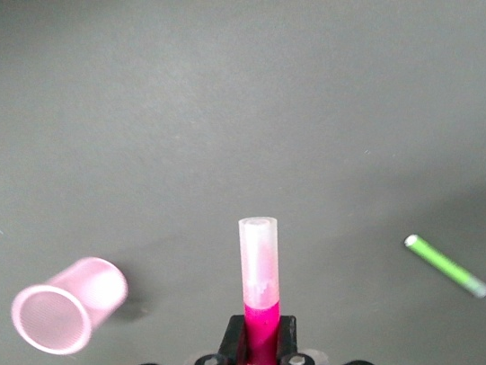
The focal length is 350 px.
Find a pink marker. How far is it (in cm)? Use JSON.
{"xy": [258, 231], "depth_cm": 13.8}
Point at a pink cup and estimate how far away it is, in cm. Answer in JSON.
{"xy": [56, 315], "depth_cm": 45.1}
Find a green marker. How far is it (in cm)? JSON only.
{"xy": [415, 243], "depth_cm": 44.4}
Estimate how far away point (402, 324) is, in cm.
48.9
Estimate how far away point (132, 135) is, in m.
0.436
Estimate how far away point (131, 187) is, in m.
0.455
